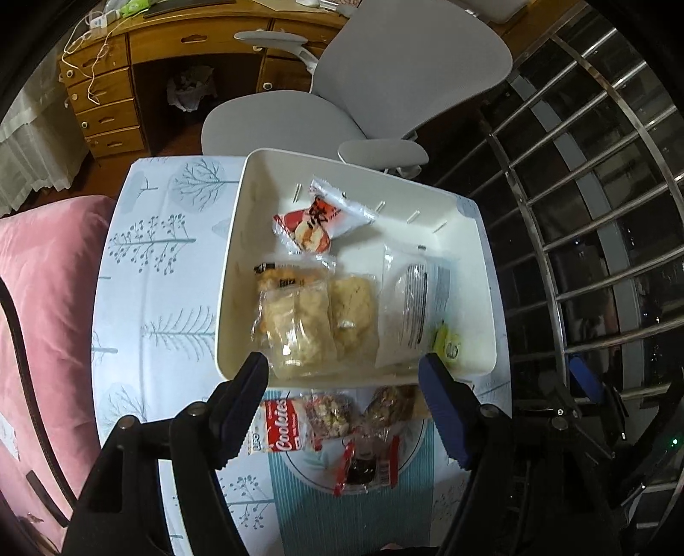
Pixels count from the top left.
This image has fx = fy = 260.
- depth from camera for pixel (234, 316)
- 24 cm.
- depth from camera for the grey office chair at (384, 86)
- 51 cm.
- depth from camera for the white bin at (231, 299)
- 23 cm.
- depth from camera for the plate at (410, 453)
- 31 cm.
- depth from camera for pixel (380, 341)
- 30 cm.
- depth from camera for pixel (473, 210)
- 49 cm.
